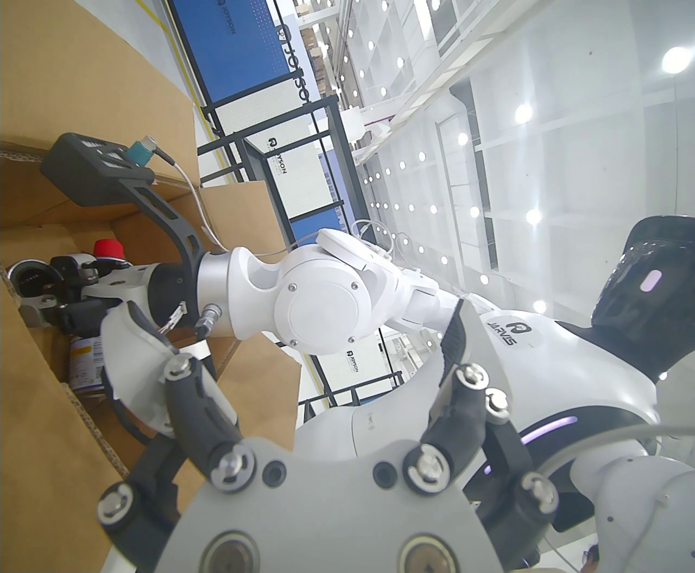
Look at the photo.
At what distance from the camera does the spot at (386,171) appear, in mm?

7089

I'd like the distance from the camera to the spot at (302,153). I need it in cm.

283.0

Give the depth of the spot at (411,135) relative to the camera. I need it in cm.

611.2

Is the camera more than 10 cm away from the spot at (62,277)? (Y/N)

Y

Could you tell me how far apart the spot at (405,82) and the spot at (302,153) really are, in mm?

4214

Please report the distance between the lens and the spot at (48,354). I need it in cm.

25.3

